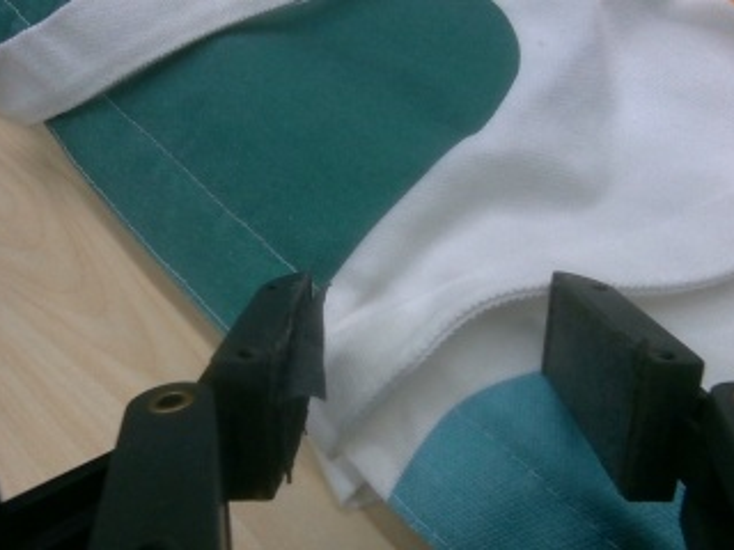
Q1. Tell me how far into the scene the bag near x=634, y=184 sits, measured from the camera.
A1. 0.155 m

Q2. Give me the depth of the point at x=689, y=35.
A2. 0.175 m

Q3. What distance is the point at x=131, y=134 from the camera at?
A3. 0.196 m

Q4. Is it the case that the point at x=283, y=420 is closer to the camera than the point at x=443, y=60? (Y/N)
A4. Y

